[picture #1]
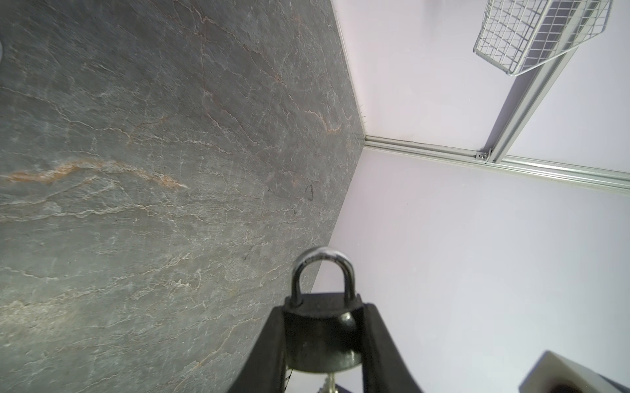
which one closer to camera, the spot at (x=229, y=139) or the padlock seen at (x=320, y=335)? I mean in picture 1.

the padlock seen at (x=320, y=335)

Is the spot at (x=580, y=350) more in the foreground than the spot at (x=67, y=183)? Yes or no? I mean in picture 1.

no

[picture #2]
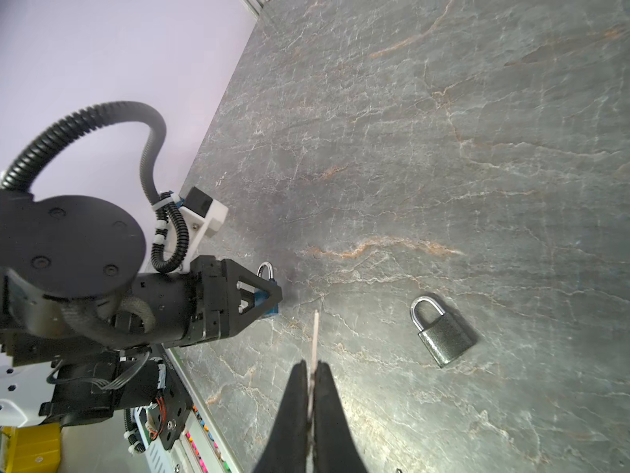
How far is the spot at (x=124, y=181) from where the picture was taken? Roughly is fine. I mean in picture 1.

20 cm

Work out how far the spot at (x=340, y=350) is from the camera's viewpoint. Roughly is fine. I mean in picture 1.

8 cm

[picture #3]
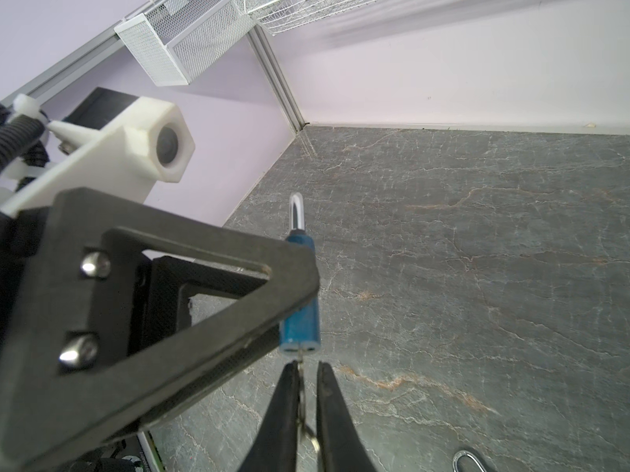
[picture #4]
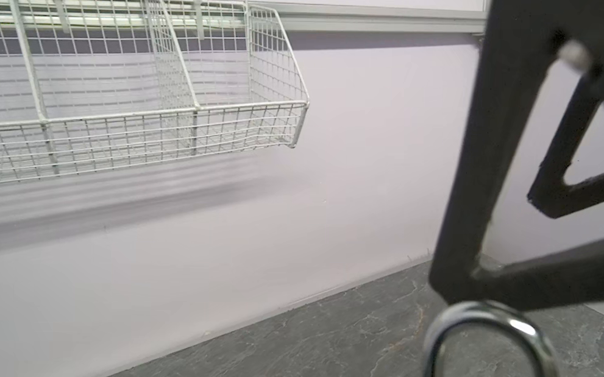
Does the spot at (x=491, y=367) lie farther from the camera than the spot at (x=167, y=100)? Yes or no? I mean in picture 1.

yes

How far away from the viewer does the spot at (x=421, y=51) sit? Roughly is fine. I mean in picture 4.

68 cm

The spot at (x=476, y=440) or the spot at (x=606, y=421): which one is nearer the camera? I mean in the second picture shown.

the spot at (x=606, y=421)

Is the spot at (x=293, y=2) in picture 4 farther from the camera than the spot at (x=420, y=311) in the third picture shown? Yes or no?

yes

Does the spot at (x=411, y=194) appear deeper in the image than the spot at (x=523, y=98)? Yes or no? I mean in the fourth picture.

yes

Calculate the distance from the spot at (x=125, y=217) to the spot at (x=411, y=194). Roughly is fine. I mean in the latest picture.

46 cm

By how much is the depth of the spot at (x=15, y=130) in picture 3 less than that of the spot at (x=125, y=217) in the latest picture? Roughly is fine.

44 cm

